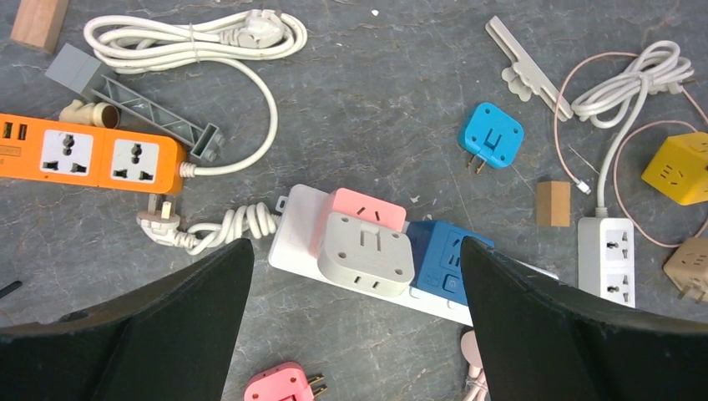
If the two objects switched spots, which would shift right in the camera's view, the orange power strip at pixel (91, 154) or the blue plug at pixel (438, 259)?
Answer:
the orange power strip
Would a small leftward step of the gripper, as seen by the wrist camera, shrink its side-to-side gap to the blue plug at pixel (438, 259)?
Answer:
no
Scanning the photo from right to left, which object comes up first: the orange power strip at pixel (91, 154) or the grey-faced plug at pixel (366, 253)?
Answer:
the grey-faced plug
